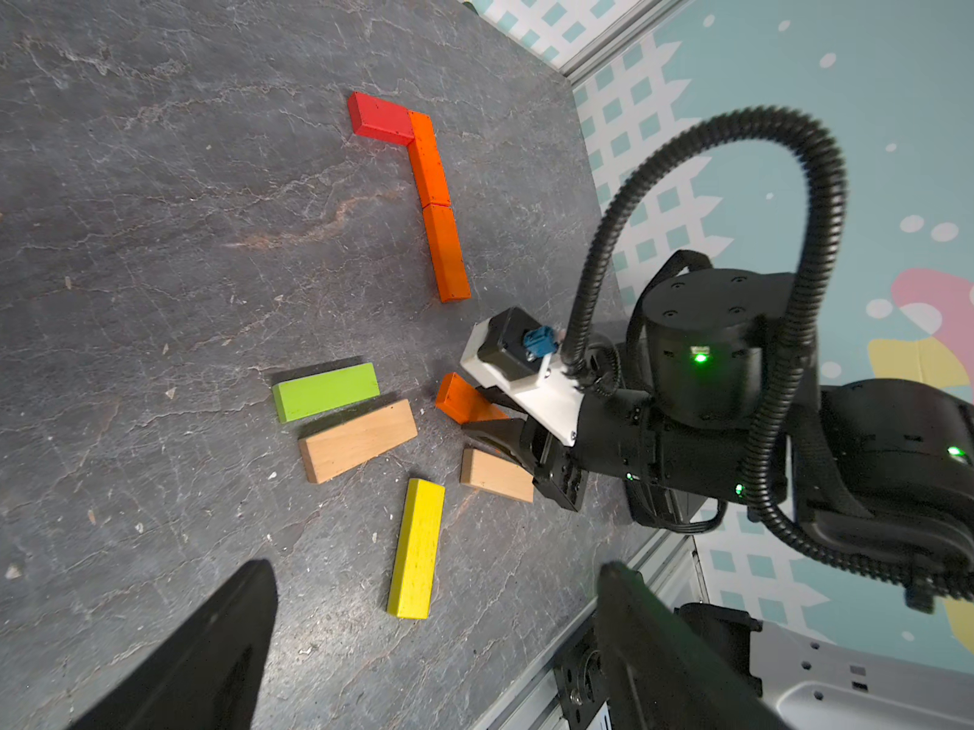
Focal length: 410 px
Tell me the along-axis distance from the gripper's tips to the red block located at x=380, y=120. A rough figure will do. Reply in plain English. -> Ignoring sideways offset, the red block located at x=380, y=120 is ahead of the fingertips along the approach axis by 36 centimetres.
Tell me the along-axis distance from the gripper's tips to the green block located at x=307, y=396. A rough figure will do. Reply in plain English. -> Ignoring sideways offset, the green block located at x=307, y=396 is ahead of the fingertips along the approach axis by 17 centimetres.
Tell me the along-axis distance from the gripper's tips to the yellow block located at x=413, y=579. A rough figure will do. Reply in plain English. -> Ignoring sideways offset, the yellow block located at x=413, y=579 is ahead of the fingertips along the approach axis by 13 centimetres.
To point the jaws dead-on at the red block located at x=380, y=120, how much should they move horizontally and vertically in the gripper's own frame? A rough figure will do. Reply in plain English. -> The alignment correction needed for the red block located at x=380, y=120 in the end effector's frame is 5 centimetres left and 10 centimetres up.
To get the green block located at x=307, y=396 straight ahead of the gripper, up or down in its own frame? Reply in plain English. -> In the gripper's own frame, the vertical direction toward the green block located at x=307, y=396 is down.
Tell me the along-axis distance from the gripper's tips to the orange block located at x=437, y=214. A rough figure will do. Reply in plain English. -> Ignoring sideways offset, the orange block located at x=437, y=214 is ahead of the fingertips along the approach axis by 35 centimetres.
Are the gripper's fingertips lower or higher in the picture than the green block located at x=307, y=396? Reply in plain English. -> The gripper's fingertips are lower in the picture.
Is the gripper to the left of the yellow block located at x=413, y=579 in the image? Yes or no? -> no
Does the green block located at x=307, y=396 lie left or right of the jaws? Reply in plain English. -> For alignment with the green block located at x=307, y=396, the direction of travel is left.
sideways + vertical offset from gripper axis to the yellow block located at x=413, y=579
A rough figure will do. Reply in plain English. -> The alignment correction needed for the yellow block located at x=413, y=579 in the gripper's own frame is 1 centimetre left and 18 centimetres down.
